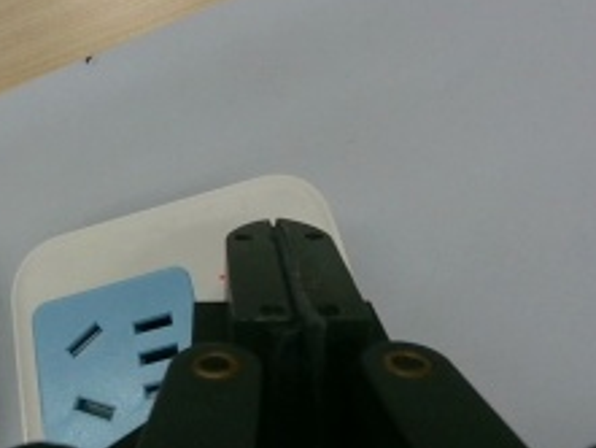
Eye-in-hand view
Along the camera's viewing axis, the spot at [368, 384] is 2.8 inches out.
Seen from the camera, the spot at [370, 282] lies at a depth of 5.8 inches.
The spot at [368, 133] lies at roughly 6.5 inches from the camera.
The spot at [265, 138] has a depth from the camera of 6.5 inches.
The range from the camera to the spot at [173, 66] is 7.0 inches.
